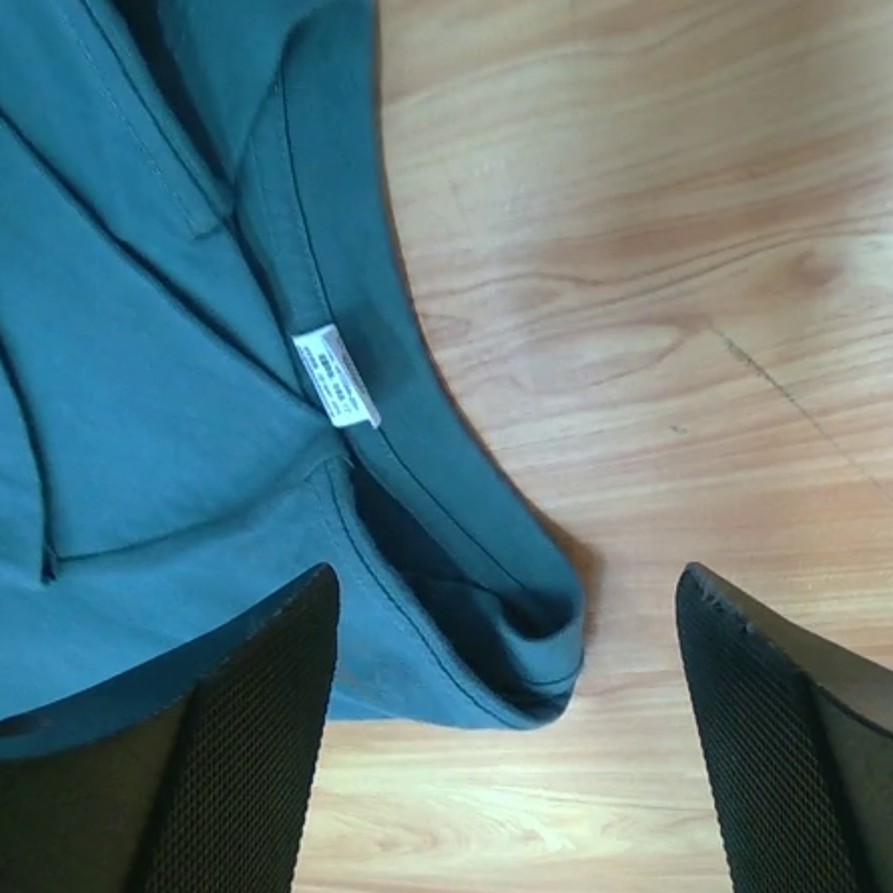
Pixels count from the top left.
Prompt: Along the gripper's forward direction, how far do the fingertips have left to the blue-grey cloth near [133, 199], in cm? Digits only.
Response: 8.5

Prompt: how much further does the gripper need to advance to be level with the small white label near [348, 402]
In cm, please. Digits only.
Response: 6.6

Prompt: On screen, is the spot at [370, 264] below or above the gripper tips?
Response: above

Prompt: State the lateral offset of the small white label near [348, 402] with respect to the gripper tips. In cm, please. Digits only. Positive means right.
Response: -4.3

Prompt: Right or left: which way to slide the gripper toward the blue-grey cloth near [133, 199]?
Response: left

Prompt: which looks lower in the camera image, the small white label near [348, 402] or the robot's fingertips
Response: the robot's fingertips

